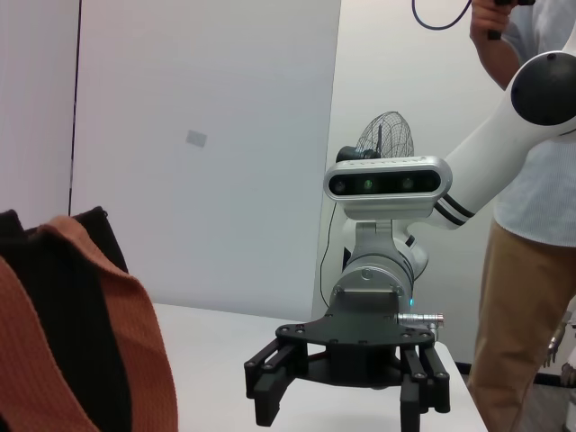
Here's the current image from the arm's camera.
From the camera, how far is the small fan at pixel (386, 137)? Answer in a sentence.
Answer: The small fan at pixel (386, 137) is at a depth of 239.7 centimeters.
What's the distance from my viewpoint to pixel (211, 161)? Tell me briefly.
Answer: The depth at pixel (211, 161) is 84.0 centimeters.
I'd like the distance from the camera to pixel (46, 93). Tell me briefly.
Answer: The depth at pixel (46, 93) is 79.0 centimeters.
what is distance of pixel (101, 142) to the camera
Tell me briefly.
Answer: Pixel (101, 142) is at a depth of 85.5 centimeters.
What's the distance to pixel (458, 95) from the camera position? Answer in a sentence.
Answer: From where the picture was taken, pixel (458, 95) is about 233.5 centimeters away.
